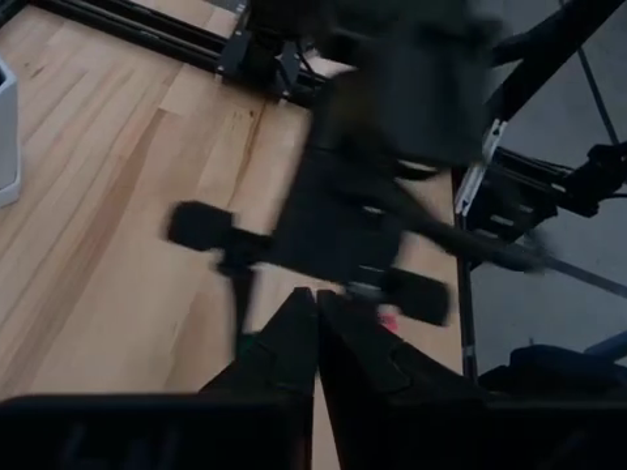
Query: Along the viewing direction, how far away is the point at (546, 142)? Answer in centimetres.
Result: The point at (546, 142) sits about 265.9 centimetres away.
Query: Along the viewing direction, how far away is the point at (614, 65)? Answer in centimetres.
Result: The point at (614, 65) sits about 368.2 centimetres away.
Query: Along the viewing direction, how far away is the point at (124, 227)? Answer in centimetres.
Result: The point at (124, 227) sits about 47.1 centimetres away.
